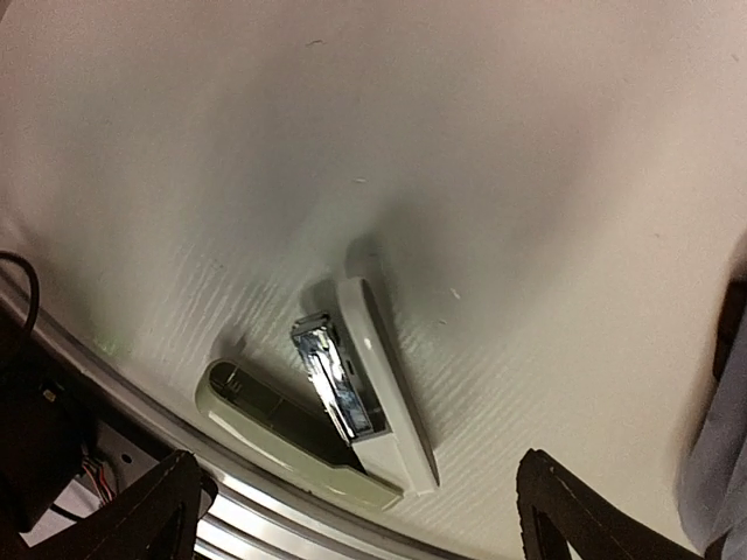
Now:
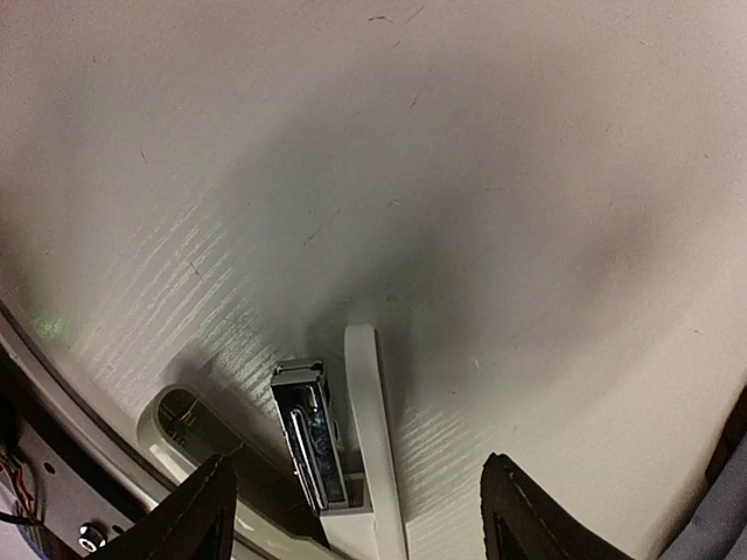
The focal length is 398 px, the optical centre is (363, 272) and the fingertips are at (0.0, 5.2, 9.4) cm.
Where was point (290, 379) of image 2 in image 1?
[304, 329]
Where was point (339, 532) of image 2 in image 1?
[370, 456]
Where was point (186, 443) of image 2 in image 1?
[237, 404]
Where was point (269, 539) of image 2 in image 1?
[313, 472]
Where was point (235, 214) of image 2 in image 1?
[240, 215]
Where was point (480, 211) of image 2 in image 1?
[429, 173]
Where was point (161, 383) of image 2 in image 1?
[208, 361]
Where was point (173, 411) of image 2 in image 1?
[221, 381]
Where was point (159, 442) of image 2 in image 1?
[215, 406]
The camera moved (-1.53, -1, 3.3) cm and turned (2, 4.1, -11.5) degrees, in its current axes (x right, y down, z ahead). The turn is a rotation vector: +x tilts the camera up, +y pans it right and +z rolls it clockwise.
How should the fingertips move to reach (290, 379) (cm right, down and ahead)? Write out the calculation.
In image 1: (304, 329)
Lens distortion: small
Corrected for the turn = (304, 329) rotated by (-2, -4.1, 11.5) degrees = (262, 328)
Shift in y = 328 − 379 = -51 px
Pixels from centre = 328 − 272 = 56 px
Depth = (focal length × move down − pixels from centre × move ahead) / shift = (398 × (-1) − 56 × 3.3) / (-51) = (-398 − 184.8) / (-51) = -582.8 / (-51) = 11.4 cm
Right of the camera ≈ -2.2 cm
Down from the camera ≈ 3.2 cm
From the fingertips = (right, down, depth) − fingertips = (-2.2, 3.2, 11.4) − (0.0, 5.2, 9.4) = (-2.2, -2.0, 2.0) cm
If I closed now, would that point be between the fingertips? no
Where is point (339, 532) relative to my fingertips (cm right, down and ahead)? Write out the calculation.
In image 1: (370, 456)
Lens distortion: too large to triangulate
Depth by eye ≈ 11.8 cm
Right of the camera ≈ -0.9 cm
Down from the camera ≈ 9.0 cm
From the fingertips = (right, down, depth) − fingertips = (-0.9, 9.0, 11.8) − (0.0, 5.2, 9.4) = (-0.9, 3.8, 2.4) cm
If I closed now, would that point be between the fingertips? no
